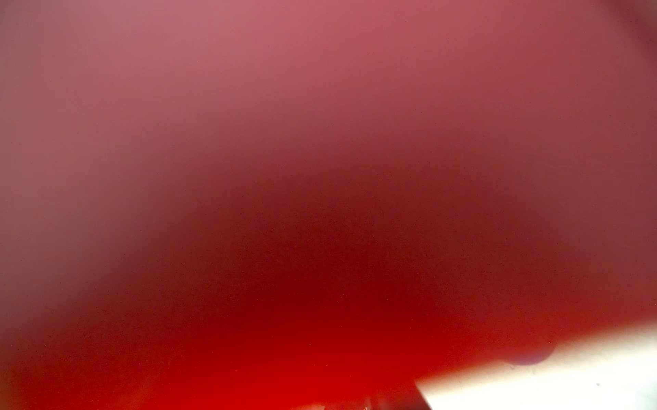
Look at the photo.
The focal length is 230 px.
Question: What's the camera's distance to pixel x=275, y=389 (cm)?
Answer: approx. 6.1 centimeters

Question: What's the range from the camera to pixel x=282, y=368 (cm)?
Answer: approx. 7.2 centimeters

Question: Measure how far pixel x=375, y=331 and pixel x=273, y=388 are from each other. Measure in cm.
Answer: approx. 5.8 centimeters

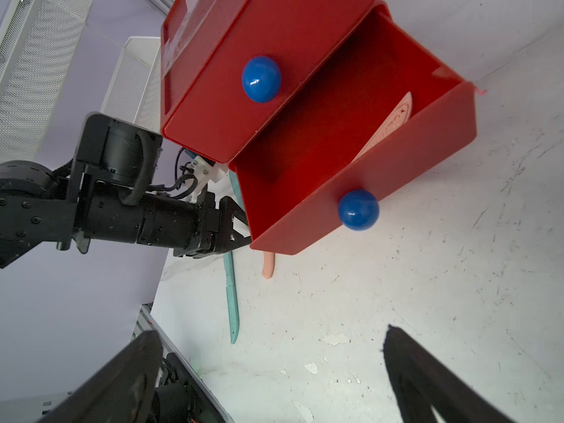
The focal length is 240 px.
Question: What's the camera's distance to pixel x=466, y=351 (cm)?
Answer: approx. 21.6 centimeters

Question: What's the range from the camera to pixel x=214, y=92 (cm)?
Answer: approx. 19.0 centimeters

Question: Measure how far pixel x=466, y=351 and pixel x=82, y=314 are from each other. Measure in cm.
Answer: approx. 72.8 centimeters

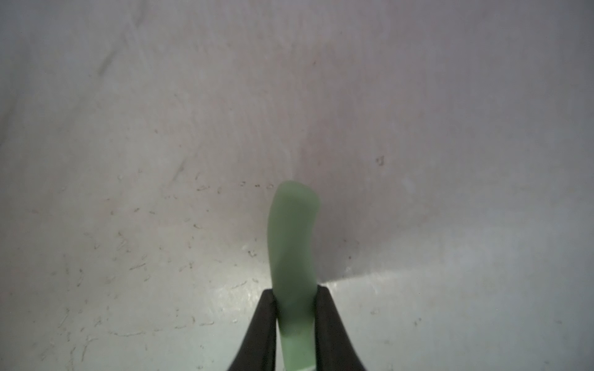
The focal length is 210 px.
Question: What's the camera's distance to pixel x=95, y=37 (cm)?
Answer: approx. 8.9 centimeters

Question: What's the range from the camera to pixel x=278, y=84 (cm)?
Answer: approx. 8.6 centimeters

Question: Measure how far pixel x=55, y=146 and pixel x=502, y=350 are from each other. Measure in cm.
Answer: approx. 23.7 centimeters

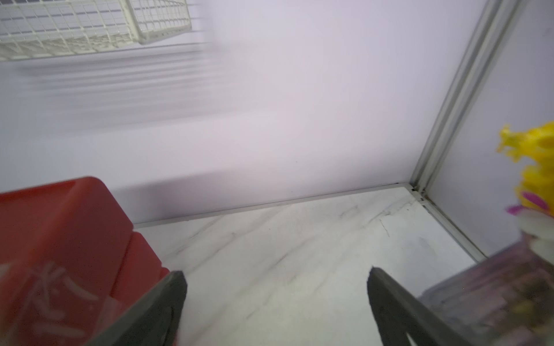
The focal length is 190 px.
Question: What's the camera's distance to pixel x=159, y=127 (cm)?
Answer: approx. 33.4 centimeters

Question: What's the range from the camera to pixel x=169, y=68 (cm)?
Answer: approx. 29.0 centimeters

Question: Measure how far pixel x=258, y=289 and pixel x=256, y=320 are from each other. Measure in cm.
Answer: approx. 3.8 centimeters

